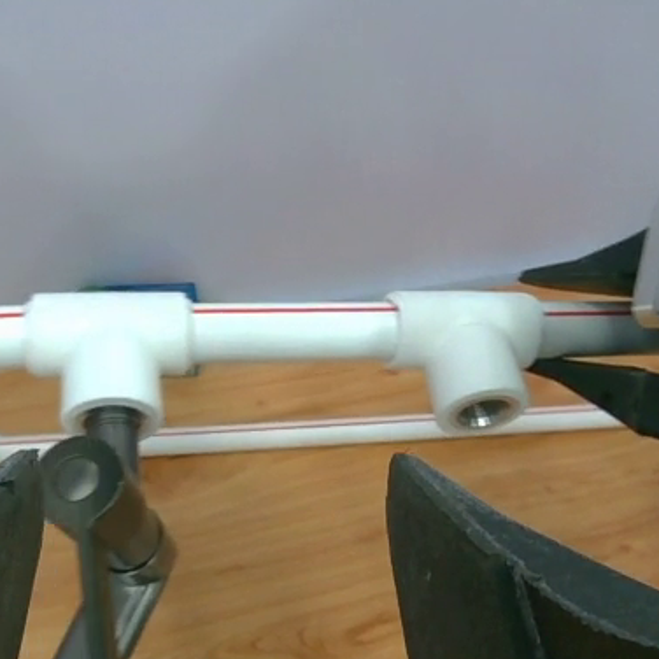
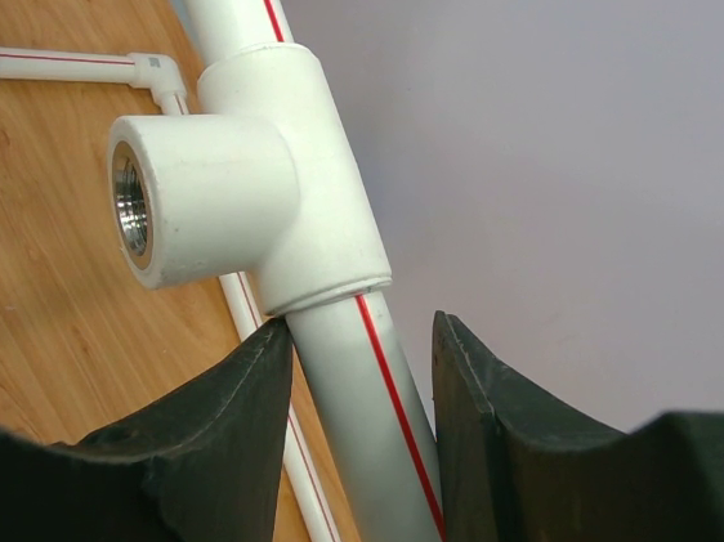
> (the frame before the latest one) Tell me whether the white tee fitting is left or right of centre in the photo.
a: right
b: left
a
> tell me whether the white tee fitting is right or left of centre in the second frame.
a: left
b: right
a
